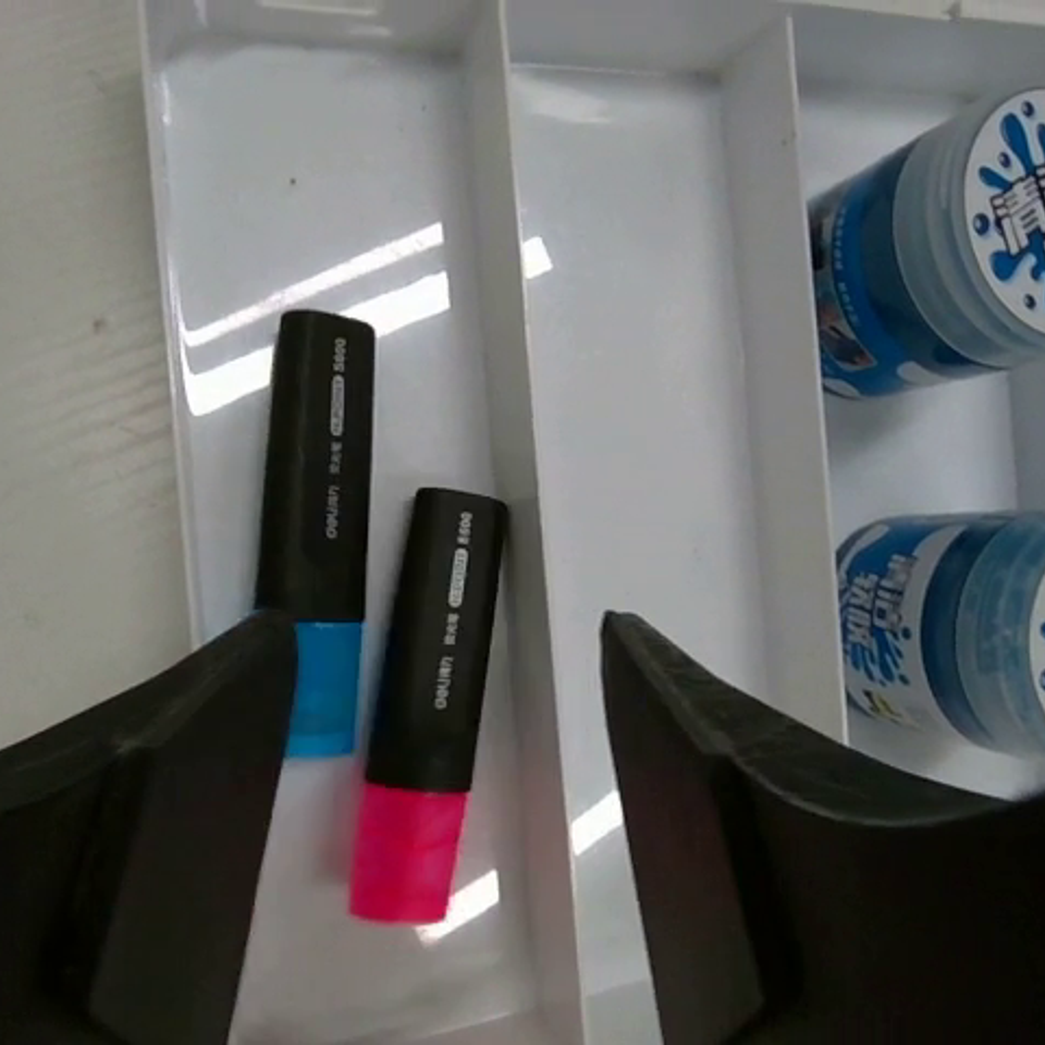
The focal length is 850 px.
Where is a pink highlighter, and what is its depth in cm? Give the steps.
Location: (429, 697)
Edges: (393, 923), (465, 494)
Apparent size = √((465 − 393)² + (923 − 494)²) = 435 px
True size ≈ 10.5 cm
Distance = focal length × true size / apparent size = 850 × 10.5 / 435 = 20.5 cm
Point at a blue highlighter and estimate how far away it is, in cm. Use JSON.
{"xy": [314, 556], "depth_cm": 19.6}
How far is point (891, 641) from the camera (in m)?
0.227
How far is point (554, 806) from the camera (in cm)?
20.9
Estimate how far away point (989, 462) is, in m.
0.277
